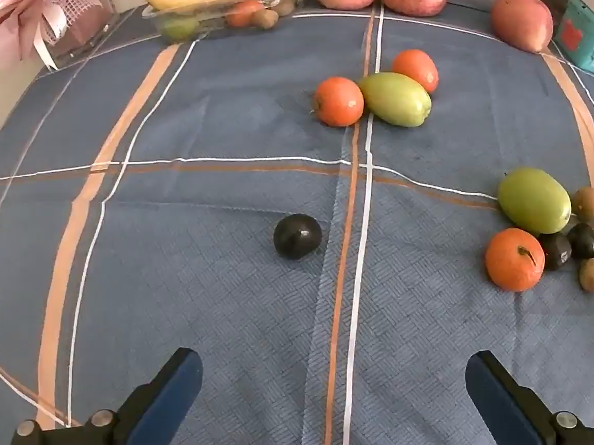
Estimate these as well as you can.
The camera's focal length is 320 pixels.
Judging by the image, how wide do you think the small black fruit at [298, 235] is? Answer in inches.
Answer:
Roughly 1.1 in.
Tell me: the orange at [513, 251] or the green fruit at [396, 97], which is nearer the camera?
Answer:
The orange.
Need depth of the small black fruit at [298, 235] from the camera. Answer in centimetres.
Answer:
Roughly 17.1 cm.
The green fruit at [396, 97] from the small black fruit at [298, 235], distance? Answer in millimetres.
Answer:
Roughly 116 mm.
